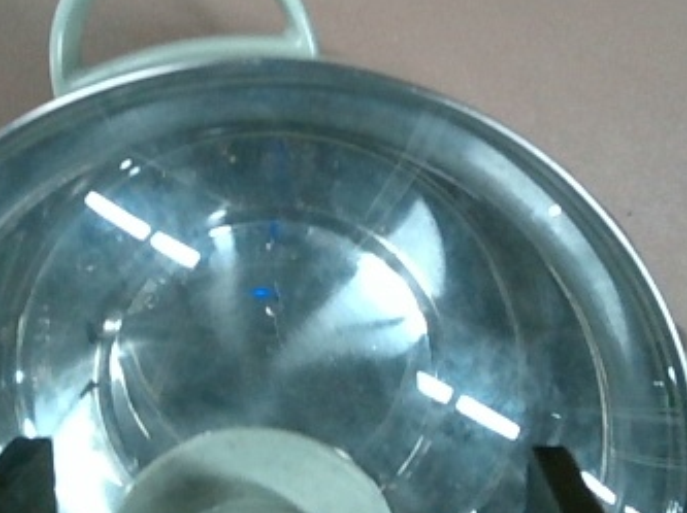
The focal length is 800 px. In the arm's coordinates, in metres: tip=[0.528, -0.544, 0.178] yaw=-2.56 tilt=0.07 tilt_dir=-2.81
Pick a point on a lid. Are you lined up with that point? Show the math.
Lid: pixel (302, 248)
Where the gripper would land: (290, 305)
Offset right in the picture ≈ 0.005 m
Offset up in the picture ≈ 0.023 m
Picture right, in the arm's axes = (cos(yaw), sin(yaw)) = (cos(-2.56), sin(-2.56)) = (-0.836, -0.549)
Picture up, in the arm's axes = (-sin(yaw), cos(yaw)) = (0.549, -0.836)
Move = offset right × picture right + offset up × picture up = 0.005 × (-0.836, -0.549) + 0.023 × (0.549, -0.836) = (0.008, -0.022) m
Target = tip + move = (0.528, -0.544) + (0.008, -0.022) = (0.536, -0.566) m
Length of the move = √(0.008² + (-0.022)²) = 0.023 m
Lined up (within 0.02 m)? 0.023 ≥ 0.02, so no
